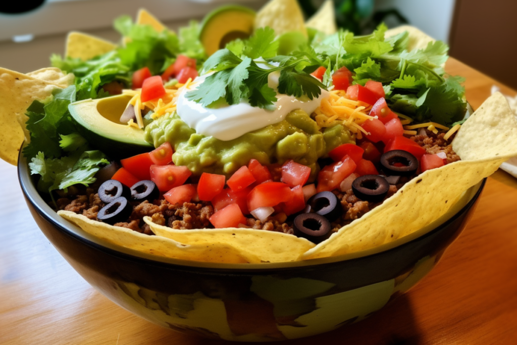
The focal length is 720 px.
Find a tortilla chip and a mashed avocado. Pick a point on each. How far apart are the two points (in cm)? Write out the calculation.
Tortilla chip: pixel (241, 241), depth: about 30.4 cm
Mashed avocado: pixel (248, 145), depth: about 35.0 cm
Offset in the image plane: about 4.2 cm
Depth offset = 35.0 - 30.4 = 4.6 cm
Total distance = sqrt(offset in the image plane^2 + depth offset^2) = sqrt(4.2^2 + 4.6^2) = 6.2 cm
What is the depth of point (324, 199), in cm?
33.7
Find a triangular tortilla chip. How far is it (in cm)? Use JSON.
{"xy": [86, 46], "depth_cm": 57.2}
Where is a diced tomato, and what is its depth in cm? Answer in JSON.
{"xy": [268, 195], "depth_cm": 33.4}
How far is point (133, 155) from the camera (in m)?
0.380
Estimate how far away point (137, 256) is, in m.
0.294
